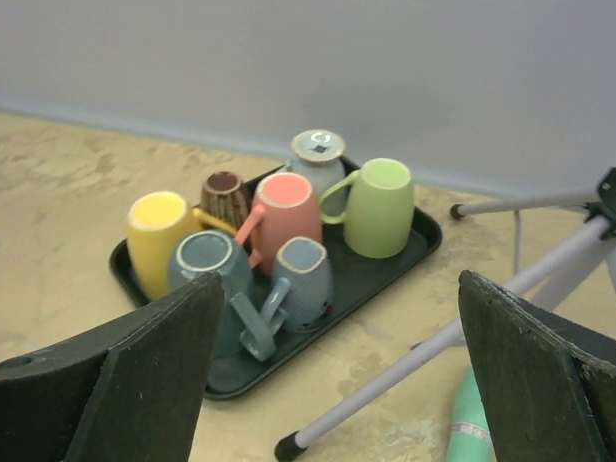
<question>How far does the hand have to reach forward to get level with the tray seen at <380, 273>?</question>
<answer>23.4 centimetres.</answer>
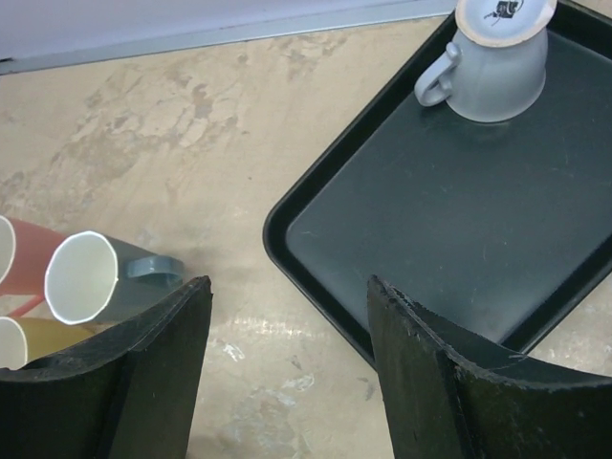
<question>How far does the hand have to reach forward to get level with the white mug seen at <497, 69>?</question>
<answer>22.7 centimetres.</answer>
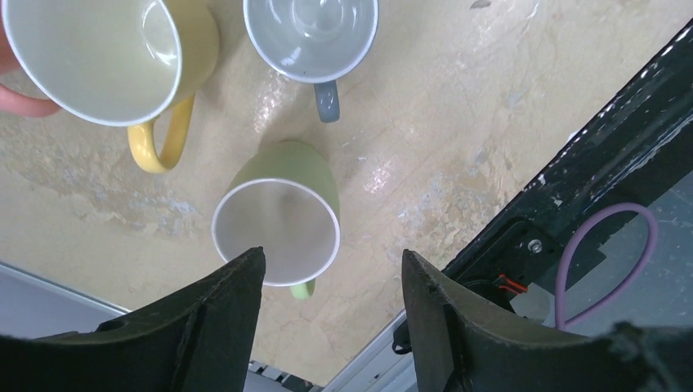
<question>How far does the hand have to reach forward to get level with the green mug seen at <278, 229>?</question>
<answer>8.4 centimetres.</answer>
